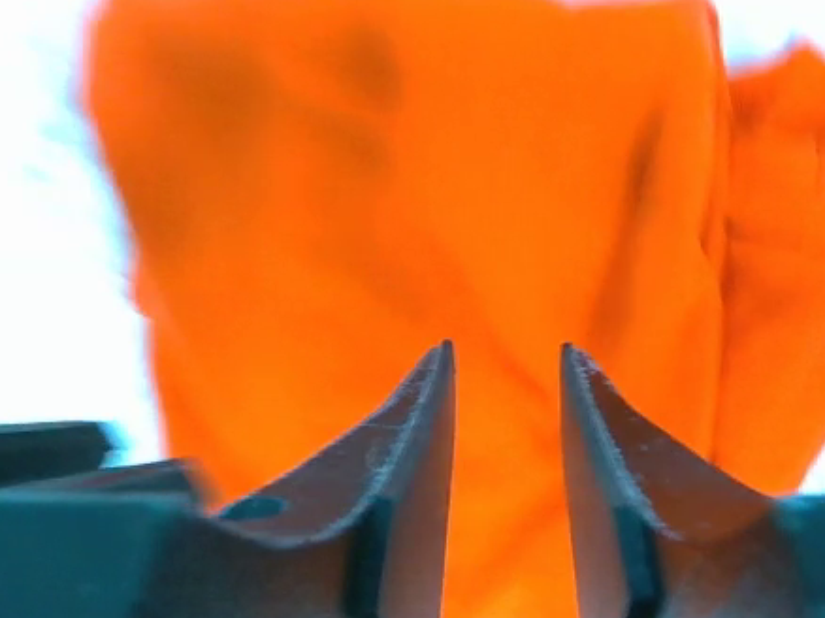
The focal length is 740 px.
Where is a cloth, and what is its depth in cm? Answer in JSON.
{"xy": [375, 159], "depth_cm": 21.3}
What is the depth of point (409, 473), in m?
0.086
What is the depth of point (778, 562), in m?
0.036
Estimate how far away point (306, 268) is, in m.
0.218
